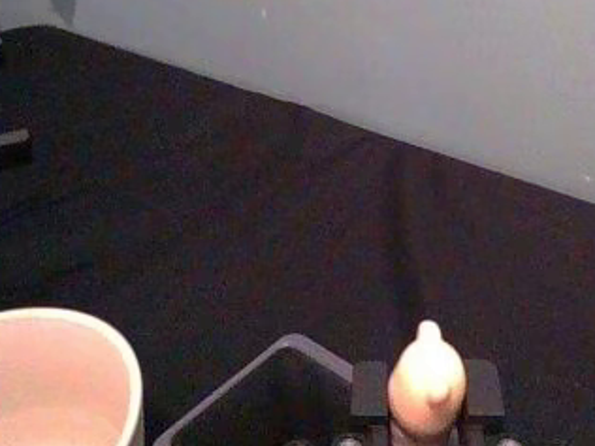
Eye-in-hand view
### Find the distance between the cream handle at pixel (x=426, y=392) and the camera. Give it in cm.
15 centimeters

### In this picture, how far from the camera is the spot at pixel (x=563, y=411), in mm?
328 millimeters

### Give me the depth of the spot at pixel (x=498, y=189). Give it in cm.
47 centimeters

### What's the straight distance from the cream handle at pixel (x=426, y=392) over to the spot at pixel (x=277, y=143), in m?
0.43 meters

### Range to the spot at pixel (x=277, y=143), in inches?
22 inches

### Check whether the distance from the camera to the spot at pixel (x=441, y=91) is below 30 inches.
Yes

